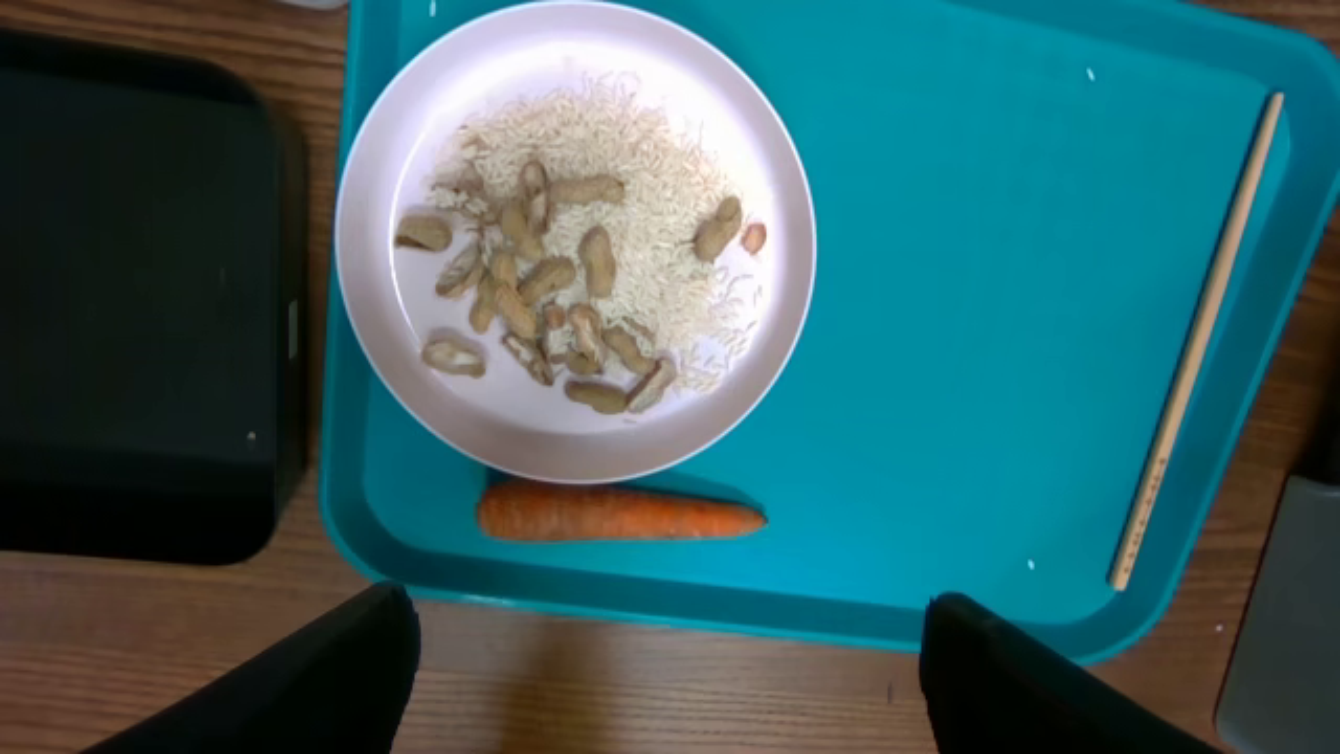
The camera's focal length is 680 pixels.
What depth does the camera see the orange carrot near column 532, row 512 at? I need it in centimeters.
about 28.7 centimeters
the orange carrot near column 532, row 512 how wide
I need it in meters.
about 0.022 meters
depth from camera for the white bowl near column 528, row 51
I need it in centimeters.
about 25.5 centimeters
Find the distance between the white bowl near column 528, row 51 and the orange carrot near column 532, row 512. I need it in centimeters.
about 18.2 centimeters
